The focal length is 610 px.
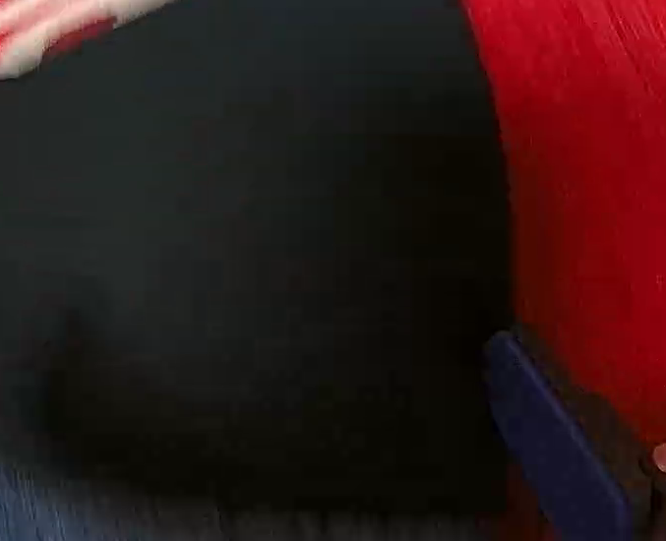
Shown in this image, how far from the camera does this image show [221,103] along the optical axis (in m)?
0.159

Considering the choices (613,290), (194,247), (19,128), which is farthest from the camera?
(19,128)

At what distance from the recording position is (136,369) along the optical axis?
152mm

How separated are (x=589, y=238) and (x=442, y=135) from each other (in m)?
0.043

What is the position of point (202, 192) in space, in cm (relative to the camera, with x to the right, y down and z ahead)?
(-3.4, -2.0, 15.5)

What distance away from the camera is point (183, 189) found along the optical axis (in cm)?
15.8

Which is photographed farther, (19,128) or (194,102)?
(19,128)

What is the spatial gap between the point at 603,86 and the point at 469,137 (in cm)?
4.0

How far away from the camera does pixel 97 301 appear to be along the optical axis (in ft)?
0.529

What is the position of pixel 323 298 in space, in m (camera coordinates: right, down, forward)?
(-0.002, 0.006, 0.138)

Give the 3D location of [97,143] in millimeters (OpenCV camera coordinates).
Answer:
(-73, -39, 175)

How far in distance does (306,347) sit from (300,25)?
0.087 m

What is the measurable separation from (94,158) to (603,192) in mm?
145

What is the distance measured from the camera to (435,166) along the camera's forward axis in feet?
0.459

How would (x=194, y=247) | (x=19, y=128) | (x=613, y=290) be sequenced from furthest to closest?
(x=19, y=128) → (x=194, y=247) → (x=613, y=290)

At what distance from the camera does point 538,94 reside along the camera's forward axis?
148mm

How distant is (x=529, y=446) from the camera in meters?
0.106

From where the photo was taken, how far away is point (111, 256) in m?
0.163

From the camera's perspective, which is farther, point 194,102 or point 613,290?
point 194,102

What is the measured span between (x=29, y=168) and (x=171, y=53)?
6.5cm

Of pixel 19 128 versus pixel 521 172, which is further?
pixel 19 128

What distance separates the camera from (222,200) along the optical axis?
0.152 m
